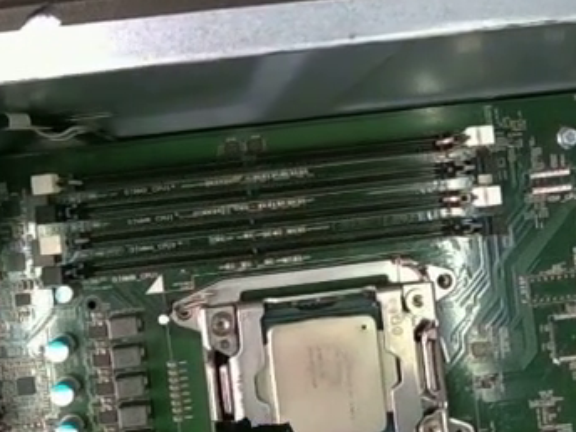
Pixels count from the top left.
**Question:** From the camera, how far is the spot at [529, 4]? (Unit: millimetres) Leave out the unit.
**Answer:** 94

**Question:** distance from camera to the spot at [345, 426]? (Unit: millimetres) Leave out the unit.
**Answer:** 235

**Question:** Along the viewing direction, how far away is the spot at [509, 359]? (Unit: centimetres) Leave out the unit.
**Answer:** 25.1

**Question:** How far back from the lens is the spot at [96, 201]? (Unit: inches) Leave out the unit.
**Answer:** 8.9

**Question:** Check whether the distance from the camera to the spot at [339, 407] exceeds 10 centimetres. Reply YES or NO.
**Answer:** YES

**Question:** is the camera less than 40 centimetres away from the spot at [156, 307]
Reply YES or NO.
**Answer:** YES

